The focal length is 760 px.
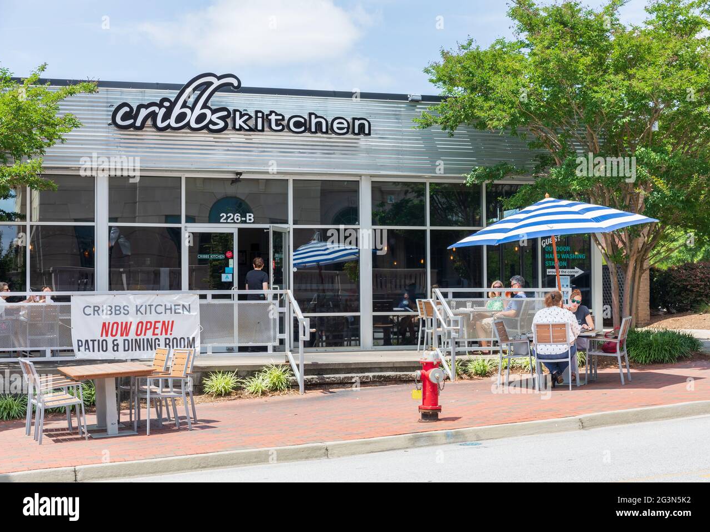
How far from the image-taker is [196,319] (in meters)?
13.1

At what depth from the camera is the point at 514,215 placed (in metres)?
13.3

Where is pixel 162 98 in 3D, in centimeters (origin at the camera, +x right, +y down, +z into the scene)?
(-412, -360, 1626)

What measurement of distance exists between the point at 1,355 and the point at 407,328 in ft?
28.1

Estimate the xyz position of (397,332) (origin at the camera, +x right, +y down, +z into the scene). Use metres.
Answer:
(0.99, 1.53, 17.43)

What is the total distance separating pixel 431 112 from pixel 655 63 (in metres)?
5.15

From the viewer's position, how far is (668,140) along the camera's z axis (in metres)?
15.6

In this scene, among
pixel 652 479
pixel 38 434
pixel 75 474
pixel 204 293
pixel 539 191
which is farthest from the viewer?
pixel 539 191

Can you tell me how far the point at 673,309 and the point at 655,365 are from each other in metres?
13.9

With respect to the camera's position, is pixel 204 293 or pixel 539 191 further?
pixel 539 191

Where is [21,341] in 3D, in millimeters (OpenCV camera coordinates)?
(-5501, 1254, 12499)

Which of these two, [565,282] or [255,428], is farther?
[565,282]

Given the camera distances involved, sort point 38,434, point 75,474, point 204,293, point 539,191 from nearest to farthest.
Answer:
point 75,474, point 38,434, point 204,293, point 539,191

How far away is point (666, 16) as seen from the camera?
15.1 meters

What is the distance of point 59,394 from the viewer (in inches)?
394

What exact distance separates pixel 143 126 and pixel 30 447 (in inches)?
343

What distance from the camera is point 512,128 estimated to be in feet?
51.6

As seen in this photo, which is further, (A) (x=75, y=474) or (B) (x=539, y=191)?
(B) (x=539, y=191)

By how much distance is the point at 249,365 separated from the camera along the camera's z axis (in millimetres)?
13372

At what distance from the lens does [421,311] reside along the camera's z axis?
52.3 ft

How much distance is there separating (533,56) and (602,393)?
6916 millimetres

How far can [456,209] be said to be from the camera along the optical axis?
18.0 meters
